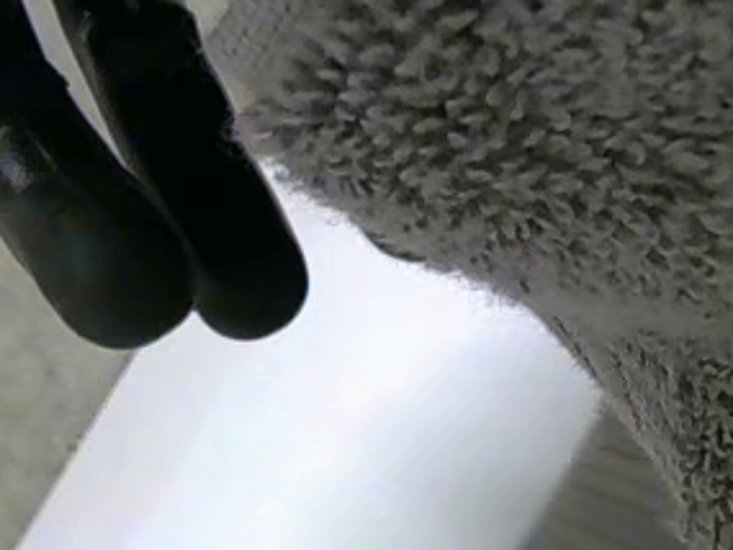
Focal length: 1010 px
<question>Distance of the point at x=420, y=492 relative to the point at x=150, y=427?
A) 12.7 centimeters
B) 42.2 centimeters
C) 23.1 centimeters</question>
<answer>C) 23.1 centimeters</answer>
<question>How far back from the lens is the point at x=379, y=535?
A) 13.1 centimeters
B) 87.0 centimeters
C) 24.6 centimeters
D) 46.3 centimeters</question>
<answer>C) 24.6 centimeters</answer>
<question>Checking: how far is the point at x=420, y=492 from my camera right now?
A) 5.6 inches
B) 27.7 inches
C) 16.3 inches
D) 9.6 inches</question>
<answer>D) 9.6 inches</answer>
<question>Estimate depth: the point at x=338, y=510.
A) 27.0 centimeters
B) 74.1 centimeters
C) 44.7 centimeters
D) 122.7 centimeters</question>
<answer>A) 27.0 centimeters</answer>
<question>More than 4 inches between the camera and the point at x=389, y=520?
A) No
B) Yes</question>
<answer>B) Yes</answer>
